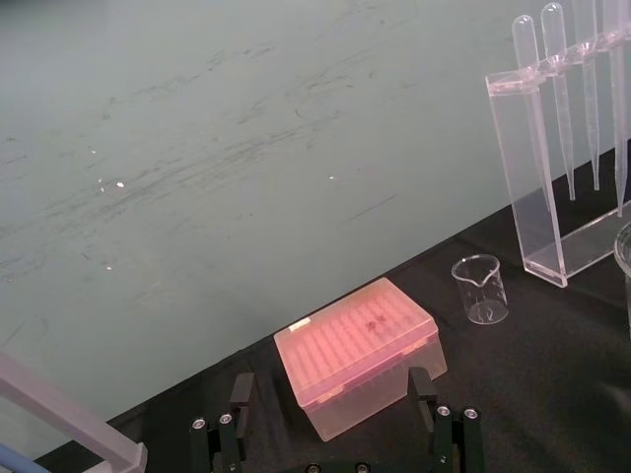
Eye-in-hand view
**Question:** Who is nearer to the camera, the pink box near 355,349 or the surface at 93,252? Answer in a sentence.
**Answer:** Looking at the pink box near 355,349 and the surface at 93,252, the camera sits closer to the pink box near 355,349.

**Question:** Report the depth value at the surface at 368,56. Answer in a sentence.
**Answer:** Seen from the camera, the surface at 368,56 lies at a depth of 62.1 centimeters.

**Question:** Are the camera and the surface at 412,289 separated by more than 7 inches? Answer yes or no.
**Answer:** Yes.

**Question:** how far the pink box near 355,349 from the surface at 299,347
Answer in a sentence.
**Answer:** The vector from the pink box near 355,349 to the surface at 299,347 has a length of 5.7 centimeters.

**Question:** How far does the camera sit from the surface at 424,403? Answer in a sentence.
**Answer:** The depth of the surface at 424,403 is 15.1 centimeters.

